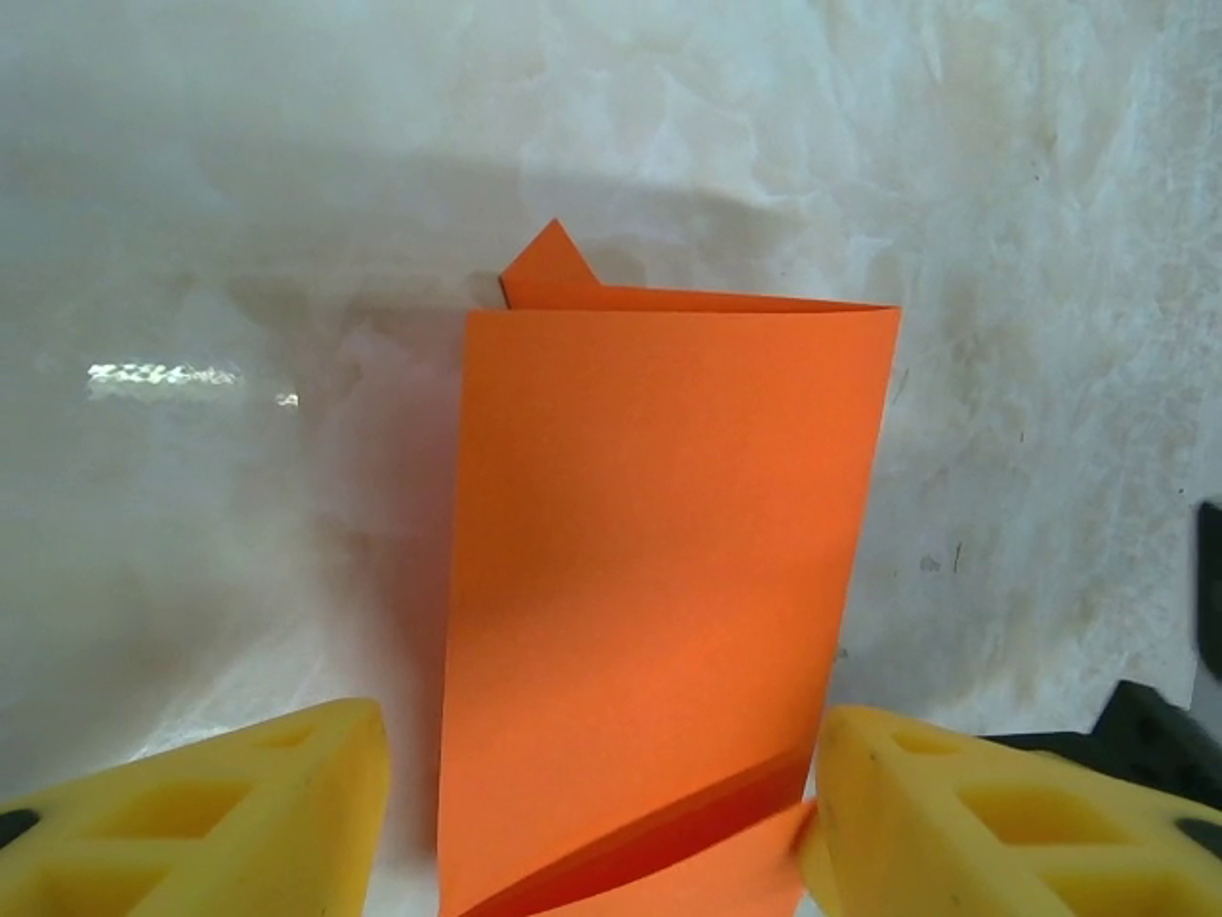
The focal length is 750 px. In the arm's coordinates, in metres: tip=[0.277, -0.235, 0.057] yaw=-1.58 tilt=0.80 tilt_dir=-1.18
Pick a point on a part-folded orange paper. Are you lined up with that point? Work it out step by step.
Part-folded orange paper: pixel (592, 702)
Spot straight below the gripper: (513, 687)
Gap right in the picture: about 0.014 m
Gap up in the picture: about -0.006 m
Picture right, in the arm's axes = (cos(yaw), sin(yaw)) = (cos(-1.58), sin(-1.58)) = (-0.009, -1.000)
Picture up, in the arm's axes = (-sin(yaw), cos(yaw)) = (1.000, -0.009)
Move = gap right * picture right + gap up * picture up = 0.014 * (-0.009, -1.000) + (-0.006) * (1.000, -0.009) = (-0.006, -0.014) m
Target = tip + move = (0.277, -0.235) + (-0.006, -0.014) = (0.271, -0.249) m
Distance to move = sqrt((-0.006)^2 + (-0.014)^2) = 0.015 m
Lined up (within 0.02 m)? 0.015 < 0.02, so yes
